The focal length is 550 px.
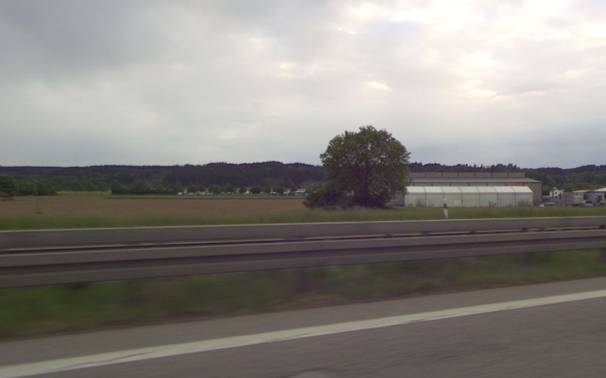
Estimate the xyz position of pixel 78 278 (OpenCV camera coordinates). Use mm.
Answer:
(-2239, 874, 6062)

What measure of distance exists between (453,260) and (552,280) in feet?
5.48

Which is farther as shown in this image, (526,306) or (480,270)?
(480,270)

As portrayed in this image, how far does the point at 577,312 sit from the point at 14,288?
596 cm

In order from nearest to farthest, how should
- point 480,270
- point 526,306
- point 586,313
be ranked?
point 586,313 → point 526,306 → point 480,270

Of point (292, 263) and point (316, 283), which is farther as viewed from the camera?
point (316, 283)

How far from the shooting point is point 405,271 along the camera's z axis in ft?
27.6

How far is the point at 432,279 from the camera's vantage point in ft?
25.6

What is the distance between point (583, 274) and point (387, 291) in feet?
11.6

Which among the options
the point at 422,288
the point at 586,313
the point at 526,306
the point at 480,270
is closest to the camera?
the point at 586,313

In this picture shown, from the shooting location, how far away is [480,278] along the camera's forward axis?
25.4 ft

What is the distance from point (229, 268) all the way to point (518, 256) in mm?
5634

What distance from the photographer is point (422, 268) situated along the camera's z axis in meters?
8.05

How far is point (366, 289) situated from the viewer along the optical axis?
7.16 m

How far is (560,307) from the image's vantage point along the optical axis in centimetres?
639

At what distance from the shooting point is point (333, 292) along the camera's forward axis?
23.0 feet

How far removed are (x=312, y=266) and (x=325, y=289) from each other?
52 centimetres

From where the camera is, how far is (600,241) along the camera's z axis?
9069mm

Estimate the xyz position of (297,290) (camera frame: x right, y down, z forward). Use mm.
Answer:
(-50, 1245, 7186)

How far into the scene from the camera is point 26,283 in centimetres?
587

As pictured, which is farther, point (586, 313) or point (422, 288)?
point (422, 288)

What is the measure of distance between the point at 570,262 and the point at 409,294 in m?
3.79

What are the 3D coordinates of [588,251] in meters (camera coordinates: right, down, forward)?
(5.75, 1.23, 10.49)
